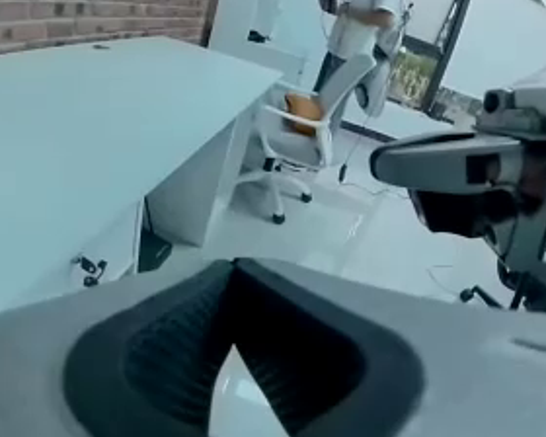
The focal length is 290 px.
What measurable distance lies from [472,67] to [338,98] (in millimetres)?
2607

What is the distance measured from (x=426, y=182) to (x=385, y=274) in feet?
4.654

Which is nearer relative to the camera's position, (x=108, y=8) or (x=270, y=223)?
(x=108, y=8)

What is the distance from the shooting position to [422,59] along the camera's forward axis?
2670 mm

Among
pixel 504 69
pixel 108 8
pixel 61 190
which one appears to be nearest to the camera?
pixel 61 190

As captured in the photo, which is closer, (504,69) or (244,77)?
(244,77)

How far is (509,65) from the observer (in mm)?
2567

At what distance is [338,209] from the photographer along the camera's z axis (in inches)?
70.06

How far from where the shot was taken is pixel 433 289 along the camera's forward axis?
4.969ft

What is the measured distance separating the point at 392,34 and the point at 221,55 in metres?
1.061

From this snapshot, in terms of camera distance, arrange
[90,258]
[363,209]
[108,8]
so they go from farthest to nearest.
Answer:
[363,209] → [108,8] → [90,258]

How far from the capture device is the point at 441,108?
2.962 meters

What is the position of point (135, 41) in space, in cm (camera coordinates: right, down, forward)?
(-50.6, -62.3, 86.5)

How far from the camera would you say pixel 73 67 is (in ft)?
1.770

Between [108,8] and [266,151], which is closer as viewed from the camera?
[108,8]

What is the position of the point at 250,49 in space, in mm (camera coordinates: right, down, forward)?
(-117, -967, 1507)

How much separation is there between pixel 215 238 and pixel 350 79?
931 mm

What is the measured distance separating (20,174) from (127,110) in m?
0.253

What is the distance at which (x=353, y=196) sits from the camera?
1.949 metres

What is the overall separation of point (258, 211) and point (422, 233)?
1.087 meters

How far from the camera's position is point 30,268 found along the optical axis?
0.217 metres

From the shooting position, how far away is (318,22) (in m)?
2.393

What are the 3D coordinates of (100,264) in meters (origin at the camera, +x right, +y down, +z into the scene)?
(-0.262, 0.084, 0.429)
